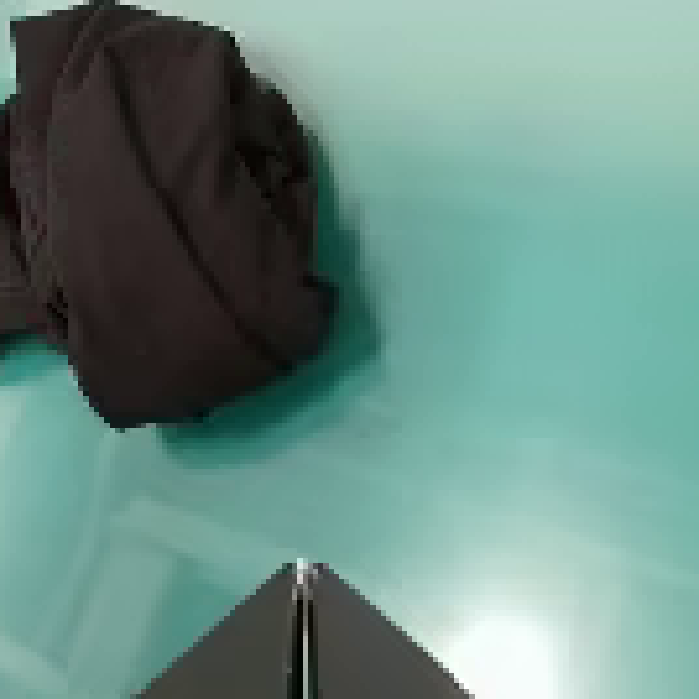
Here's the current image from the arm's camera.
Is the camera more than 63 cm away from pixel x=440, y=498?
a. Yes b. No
b.
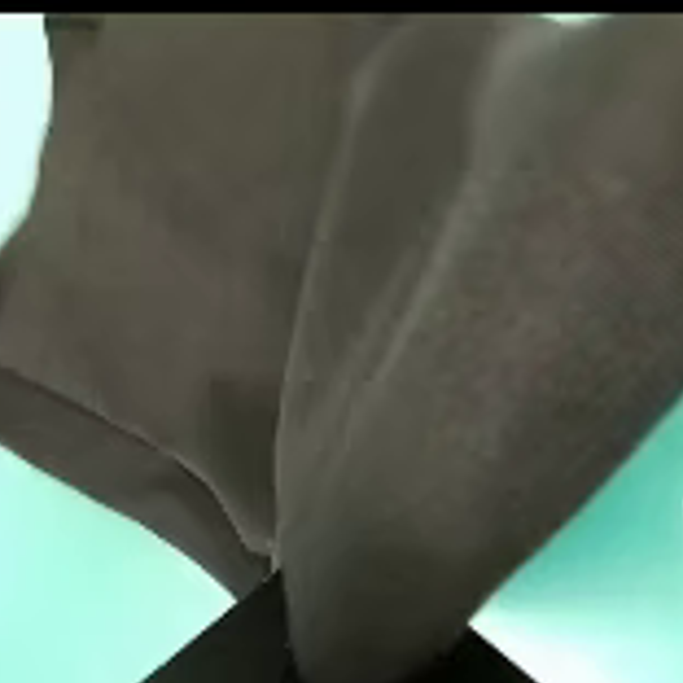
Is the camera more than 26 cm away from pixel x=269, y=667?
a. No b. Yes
a.
